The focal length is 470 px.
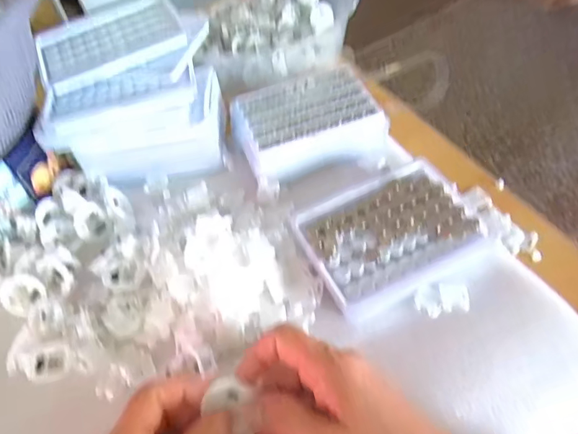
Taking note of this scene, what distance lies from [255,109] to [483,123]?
127.4 cm

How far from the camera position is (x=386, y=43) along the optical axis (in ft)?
5.684

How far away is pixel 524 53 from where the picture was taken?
1.726m

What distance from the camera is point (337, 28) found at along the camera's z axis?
1.805ft

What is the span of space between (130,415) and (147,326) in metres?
0.106

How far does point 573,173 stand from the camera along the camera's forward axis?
1365 millimetres

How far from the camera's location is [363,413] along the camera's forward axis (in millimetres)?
248

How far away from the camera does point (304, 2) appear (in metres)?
0.595

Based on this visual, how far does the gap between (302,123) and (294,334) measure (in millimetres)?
223

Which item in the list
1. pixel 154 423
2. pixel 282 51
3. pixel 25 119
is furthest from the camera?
pixel 282 51

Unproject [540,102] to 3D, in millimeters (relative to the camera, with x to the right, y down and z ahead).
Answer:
(822, -374, 1552)

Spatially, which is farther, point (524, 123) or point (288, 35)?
point (524, 123)

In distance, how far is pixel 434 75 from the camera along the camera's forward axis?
5.388ft

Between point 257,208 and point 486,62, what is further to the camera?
point 486,62

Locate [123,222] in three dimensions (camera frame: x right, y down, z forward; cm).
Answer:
(-14.4, 0.5, 41.1)

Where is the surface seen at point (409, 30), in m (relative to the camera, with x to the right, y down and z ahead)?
(0.494, -0.763, 1.943)

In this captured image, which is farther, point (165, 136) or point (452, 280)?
point (165, 136)

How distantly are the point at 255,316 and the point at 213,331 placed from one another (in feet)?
0.106

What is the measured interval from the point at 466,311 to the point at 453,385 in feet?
0.184

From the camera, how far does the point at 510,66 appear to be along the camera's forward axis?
1.682m

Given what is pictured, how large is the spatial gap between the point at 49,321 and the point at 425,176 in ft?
1.038

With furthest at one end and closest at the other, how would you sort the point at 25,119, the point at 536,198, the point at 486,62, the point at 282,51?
the point at 486,62, the point at 536,198, the point at 282,51, the point at 25,119

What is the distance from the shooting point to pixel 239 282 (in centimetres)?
35.8
